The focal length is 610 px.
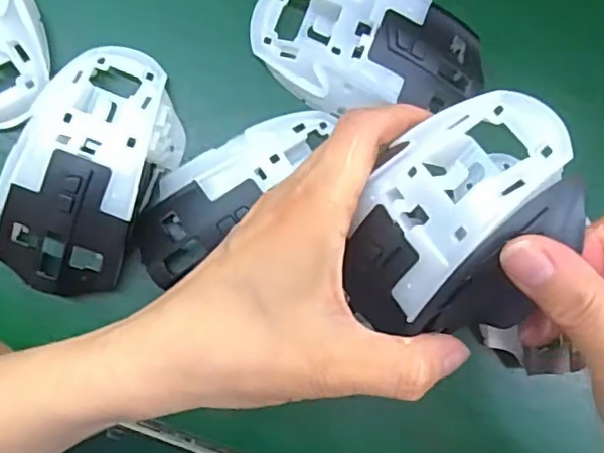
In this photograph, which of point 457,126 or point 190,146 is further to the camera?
point 190,146

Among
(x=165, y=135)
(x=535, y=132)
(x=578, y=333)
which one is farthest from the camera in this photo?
(x=165, y=135)

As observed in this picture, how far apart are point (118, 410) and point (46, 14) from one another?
0.20 m

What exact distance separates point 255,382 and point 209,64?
0.17 m

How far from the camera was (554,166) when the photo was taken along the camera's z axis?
0.659 ft

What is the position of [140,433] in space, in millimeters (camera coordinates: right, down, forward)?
(-79, 101, 299)

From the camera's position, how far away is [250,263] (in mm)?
205

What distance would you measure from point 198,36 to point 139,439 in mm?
200

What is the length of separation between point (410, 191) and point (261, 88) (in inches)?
4.89

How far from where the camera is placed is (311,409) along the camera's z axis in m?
0.32

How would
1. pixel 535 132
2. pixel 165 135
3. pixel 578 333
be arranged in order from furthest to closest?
pixel 165 135 > pixel 535 132 > pixel 578 333

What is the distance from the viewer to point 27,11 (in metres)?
0.28

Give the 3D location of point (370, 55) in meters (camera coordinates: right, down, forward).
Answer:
(0.032, -0.079, 0.283)

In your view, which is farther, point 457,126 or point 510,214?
point 457,126

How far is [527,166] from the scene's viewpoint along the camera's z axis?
0.20m

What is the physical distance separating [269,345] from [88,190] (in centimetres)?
11.9

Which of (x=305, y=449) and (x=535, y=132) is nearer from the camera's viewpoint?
(x=535, y=132)

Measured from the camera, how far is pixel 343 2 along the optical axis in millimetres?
285

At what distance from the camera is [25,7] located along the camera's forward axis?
0.28 metres

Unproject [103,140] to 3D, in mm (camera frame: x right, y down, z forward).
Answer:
(-88, -38, 275)

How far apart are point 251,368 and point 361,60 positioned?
0.16 metres

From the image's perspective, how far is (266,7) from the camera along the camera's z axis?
304mm

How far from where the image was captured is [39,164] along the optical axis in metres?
0.27
